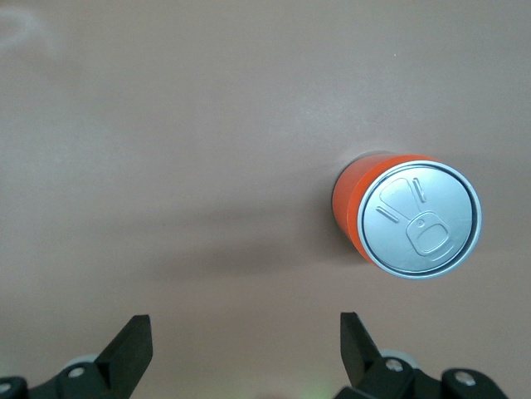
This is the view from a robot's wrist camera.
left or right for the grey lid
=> right
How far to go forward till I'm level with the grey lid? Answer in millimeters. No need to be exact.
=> 270 mm
